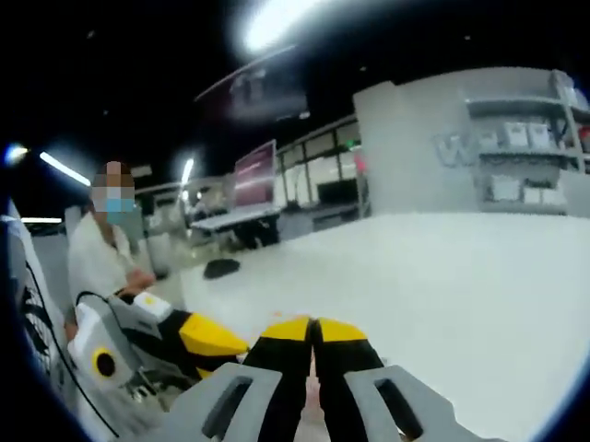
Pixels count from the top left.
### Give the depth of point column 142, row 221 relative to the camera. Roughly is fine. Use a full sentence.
The z-distance from the camera to point column 142, row 221 is 2434 millimeters.

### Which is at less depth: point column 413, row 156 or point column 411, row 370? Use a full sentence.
For point column 413, row 156 versus point column 411, row 370, closer to the camera is point column 411, row 370.

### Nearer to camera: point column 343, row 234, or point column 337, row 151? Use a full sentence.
Between point column 337, row 151 and point column 343, row 234, the nearer to the camera turns out to be point column 343, row 234.

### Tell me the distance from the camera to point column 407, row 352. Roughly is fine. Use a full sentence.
Point column 407, row 352 sits 148 millimeters from the camera.

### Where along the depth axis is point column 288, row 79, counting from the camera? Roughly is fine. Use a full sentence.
The camera depth at point column 288, row 79 is 545 millimeters.

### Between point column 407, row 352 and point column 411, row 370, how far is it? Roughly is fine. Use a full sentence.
Going straight from point column 411, row 370 to point column 407, row 352 covers 26 millimeters.

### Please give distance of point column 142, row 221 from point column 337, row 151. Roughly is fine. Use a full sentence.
Between point column 142, row 221 and point column 337, row 151, the distance is 3953 millimeters.

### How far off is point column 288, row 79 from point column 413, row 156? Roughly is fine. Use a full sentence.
A string stretched from point column 413, row 156 to point column 288, row 79 would measure 2379 millimeters.

